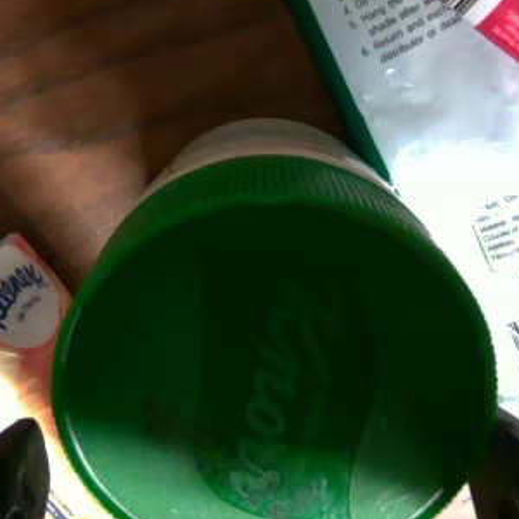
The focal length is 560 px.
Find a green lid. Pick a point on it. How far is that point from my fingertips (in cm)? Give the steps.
Where the fingertips would meet: pixel (242, 460), depth ≈ 9.5 cm
Green lid: pixel (274, 371), depth ≈ 8.5 cm
Forward = object depth - fingertip depth = 8.5 - 9.5 = -1.0 cm
Right of the fingertips ≈ 0.5 cm
Down from the fingertips ≈ -1.7 cm
Straight-line distance = √(forward² + right² + down²) = √((-1.0)² + 0.5² + (-1.7)²) = 2.0 cm
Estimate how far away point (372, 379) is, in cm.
8.5
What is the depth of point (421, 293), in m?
0.079
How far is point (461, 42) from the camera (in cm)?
13.2
